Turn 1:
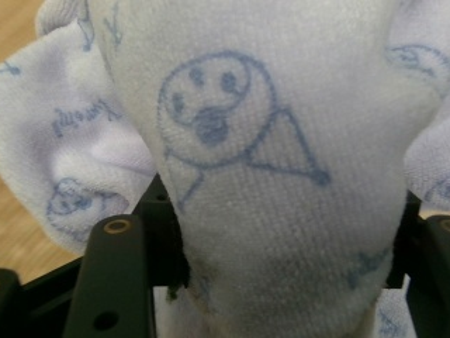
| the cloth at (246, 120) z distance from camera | 5.8 cm. |
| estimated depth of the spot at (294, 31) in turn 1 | 5.5 cm. |
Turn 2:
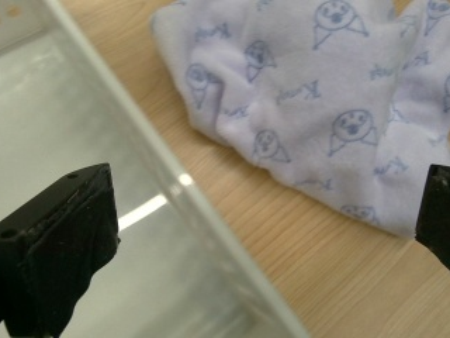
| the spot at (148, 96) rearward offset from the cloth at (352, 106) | 6.4 cm. |
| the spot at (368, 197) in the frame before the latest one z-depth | 6.3 cm. |
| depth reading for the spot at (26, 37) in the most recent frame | 22.3 cm. |
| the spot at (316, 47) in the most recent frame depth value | 16.1 cm. |
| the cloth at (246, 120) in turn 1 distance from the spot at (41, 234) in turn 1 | 13.9 cm. |
